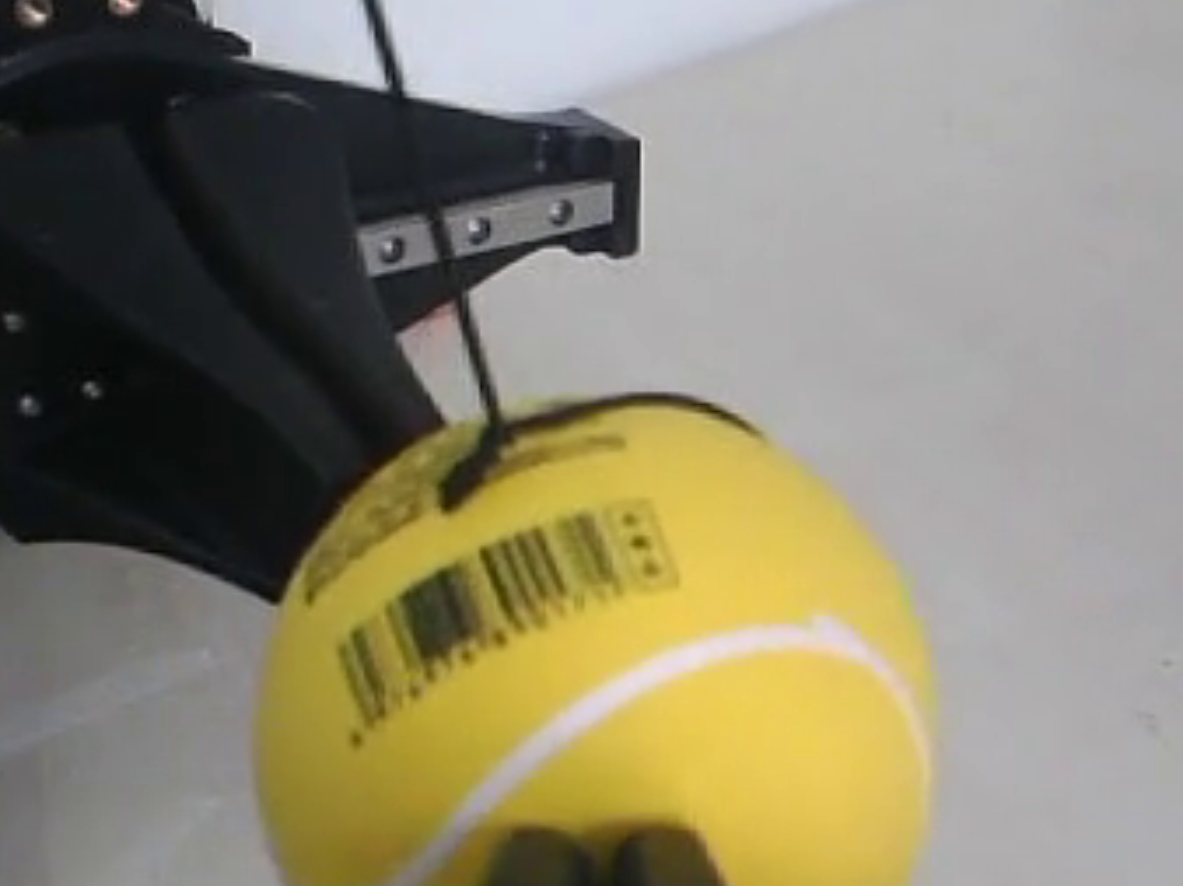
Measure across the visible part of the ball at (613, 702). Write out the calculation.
True span ~ 5.1 cm
Edges: (256, 711), (931, 695)
Span in pixels = sqrt((931 - 256)**2 + (711 - 695)**2) = 675 px
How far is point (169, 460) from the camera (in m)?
0.213
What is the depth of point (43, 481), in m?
0.217
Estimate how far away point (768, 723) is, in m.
0.117
